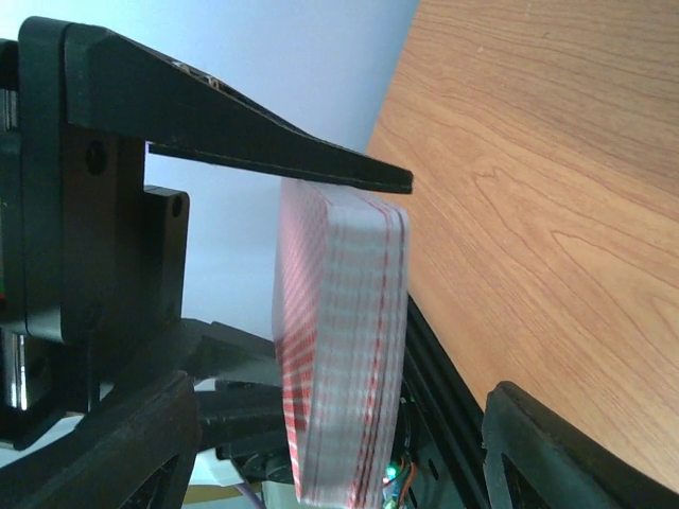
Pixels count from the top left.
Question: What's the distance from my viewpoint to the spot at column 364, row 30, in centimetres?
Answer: Around 45.2 cm

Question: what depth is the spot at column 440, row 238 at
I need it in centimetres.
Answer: Around 33.7 cm

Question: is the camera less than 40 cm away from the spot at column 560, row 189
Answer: Yes

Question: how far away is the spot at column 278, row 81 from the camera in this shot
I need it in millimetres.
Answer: Around 459 mm

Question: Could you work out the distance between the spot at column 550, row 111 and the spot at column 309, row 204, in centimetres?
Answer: Around 21.9 cm

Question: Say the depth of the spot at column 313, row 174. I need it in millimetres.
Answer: Around 99 mm

